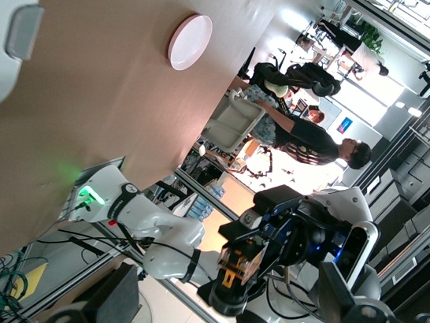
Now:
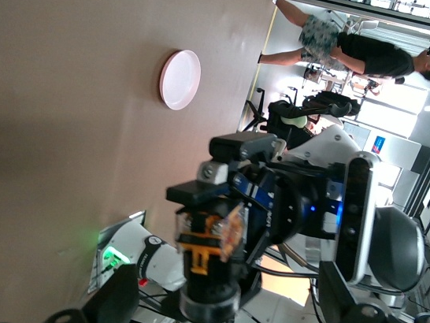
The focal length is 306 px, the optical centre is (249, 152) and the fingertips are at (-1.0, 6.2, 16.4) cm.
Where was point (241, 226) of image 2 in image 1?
[259, 260]
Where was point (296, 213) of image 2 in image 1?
[303, 249]
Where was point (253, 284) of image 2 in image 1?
[257, 291]
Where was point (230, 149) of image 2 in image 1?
[267, 206]
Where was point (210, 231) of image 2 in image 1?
[239, 264]
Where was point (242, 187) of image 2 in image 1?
[267, 231]
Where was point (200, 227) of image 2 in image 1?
[234, 260]
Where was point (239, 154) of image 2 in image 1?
[271, 211]
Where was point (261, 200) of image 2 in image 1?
[279, 239]
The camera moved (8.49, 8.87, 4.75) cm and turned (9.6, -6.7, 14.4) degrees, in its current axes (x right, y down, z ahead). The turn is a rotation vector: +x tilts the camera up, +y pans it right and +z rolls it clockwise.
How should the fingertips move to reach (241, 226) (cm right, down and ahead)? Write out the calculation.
In image 1: (259, 260)
Lens distortion: small
Without the rotation = (259, 260) rotated by (-9.6, 6.7, -14.4) degrees = (333, 312)
Disparity in x = 333 - 241 = 92 px
Pixels from centre = 333 - 249 = 84 px
Depth = (focal length * move right - pixels from centre * move ahead) / disparity = (306 * 8.49 - 84 * 4.75) / 92 = (2597.94 - 399) / 92 = 2198.94 / 92 = 23.9 cm
Right of the camera = (x - centre x) * depth / focal length = (241 - 249) * 23.9 / 306 = -0.6 cm
Down from the camera = (y - centre y) * depth / focal length = (226 - 152) * 23.9 / 306 = 5.8 cm
Offset = (right, down, depth) - fingertips = (-0.6, 5.8, 23.9) - (-1.0, 6.2, 16.4) = (0.4, -0.4, 7.5) cm
Would the fingertips close on that exact spot? no
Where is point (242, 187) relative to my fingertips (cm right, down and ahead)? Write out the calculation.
In image 1: (267, 231)
Lens distortion: small
Without the rotation = (267, 231) rotated by (-9.6, 6.7, -14.4) degrees = (333, 278)
Disparity in x = 333 - 242 = 91 px
Pixels from centre = 333 - 249 = 84 px
Depth = (focal length * move right - pixels from centre * move ahead) / disparity = (306 * 8.49 - 84 * 4.75) / 91 = (2597.94 - 399) / 91 = 2198.94 / 91 = 24.2 cm
Right of the camera = (x - centre x) * depth / focal length = (242 - 249) * 24.2 / 306 = -0.6 cm
Down from the camera = (y - centre y) * depth / focal length = (187 - 152) * 24.2 / 306 = 2.8 cm
Offset = (right, down, depth) - fingertips = (-0.6, 2.8, 24.2) - (-1.0, 6.2, 16.4) = (0.4, -3.4, 7.8) cm
Would the fingertips close on that exact spot? no
